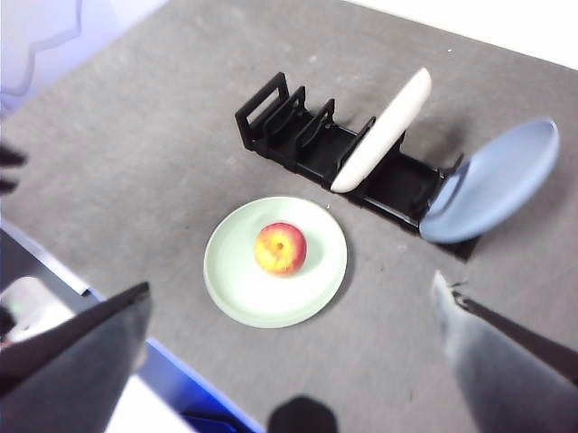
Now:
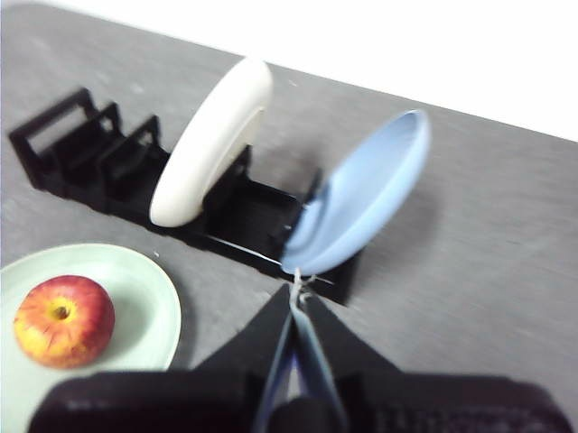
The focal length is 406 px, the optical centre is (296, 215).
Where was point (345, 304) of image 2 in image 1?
[465, 263]
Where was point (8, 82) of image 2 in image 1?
[217, 52]
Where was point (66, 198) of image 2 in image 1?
[267, 158]
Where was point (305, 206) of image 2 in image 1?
[445, 179]
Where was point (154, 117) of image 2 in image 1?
[333, 100]
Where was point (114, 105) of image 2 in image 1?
[303, 88]
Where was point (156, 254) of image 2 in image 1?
[327, 207]
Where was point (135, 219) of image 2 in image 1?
[314, 179]
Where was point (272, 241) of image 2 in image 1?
[413, 206]
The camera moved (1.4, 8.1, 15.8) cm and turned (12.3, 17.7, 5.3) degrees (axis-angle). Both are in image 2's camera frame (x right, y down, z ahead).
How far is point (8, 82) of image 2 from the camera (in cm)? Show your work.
Same point in image 1: (217, 52)
Lens distortion: small
With the camera's turn undone = (217, 52) rotated by (-12.3, -17.7, -5.3) degrees = (71, 148)
Shift in y = 148 - 82 = 66 px
Pixels from centre = 148 - 215 = -67 px
Depth = (focal length * move down - pixels from centre * move ahead) / shift = (406 * 8.1 - (-67) * 15.8) / 66 = (3288.6 - (-1058.6)) / 66 = 4347.2 / 66 = 65.9 cm
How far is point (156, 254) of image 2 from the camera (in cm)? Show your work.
Same point in image 1: (327, 207)
Lens distortion: small
With the camera's turn undone = (327, 207) rotated by (-12.3, -17.7, -5.3) degrees = (202, 300)
Shift in x = 202 - 156 = 46 px
Pixels from centre = 202 - 296 = -94 px
Depth = (focal length * move right - pixels from centre * move ahead) / shift = (406 * 1.4 - (-94) * 15.8) / 46 = (568.4 - (-1485.2)) / 46 = 2053.6 / 46 = 44.6 cm
